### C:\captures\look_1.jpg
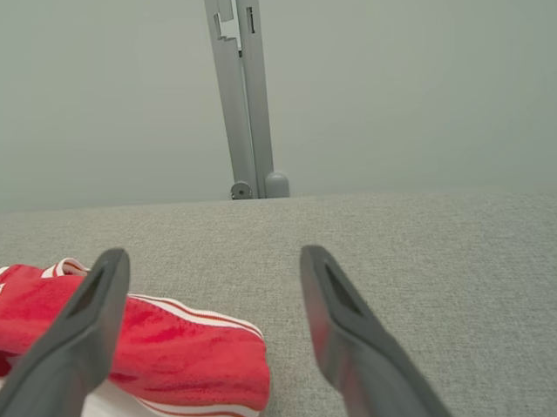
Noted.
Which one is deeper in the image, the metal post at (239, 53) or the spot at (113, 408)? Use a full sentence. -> When the spot at (113, 408) and the metal post at (239, 53) are compared by camera distance, the farther is the metal post at (239, 53).
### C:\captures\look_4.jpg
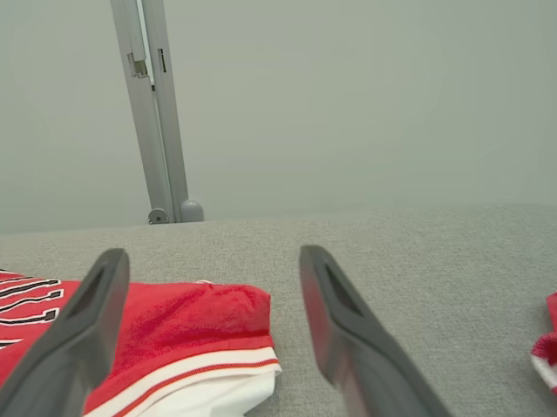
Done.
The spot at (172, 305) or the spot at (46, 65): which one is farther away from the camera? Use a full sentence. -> Between the spot at (172, 305) and the spot at (46, 65), the more distant from the lens is the spot at (46, 65).
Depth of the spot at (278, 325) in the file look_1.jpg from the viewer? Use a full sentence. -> Seen from the camera, the spot at (278, 325) in the file look_1.jpg lies at a depth of 261 mm.
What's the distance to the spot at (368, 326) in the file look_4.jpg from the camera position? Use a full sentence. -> The distance from the camera to the spot at (368, 326) in the file look_4.jpg is 87 mm.
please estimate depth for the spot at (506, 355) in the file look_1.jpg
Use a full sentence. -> In camera coordinates, the spot at (506, 355) in the file look_1.jpg has a depth of 239 mm.
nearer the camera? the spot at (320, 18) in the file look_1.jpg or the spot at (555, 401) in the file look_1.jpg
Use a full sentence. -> Depth-wise, of the spot at (320, 18) in the file look_1.jpg and the spot at (555, 401) in the file look_1.jpg, the nearer is the spot at (555, 401) in the file look_1.jpg.
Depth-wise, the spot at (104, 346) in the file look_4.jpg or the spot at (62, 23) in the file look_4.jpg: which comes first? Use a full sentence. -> Of the spot at (104, 346) in the file look_4.jpg and the spot at (62, 23) in the file look_4.jpg, nearest the camera position is the spot at (104, 346) in the file look_4.jpg.
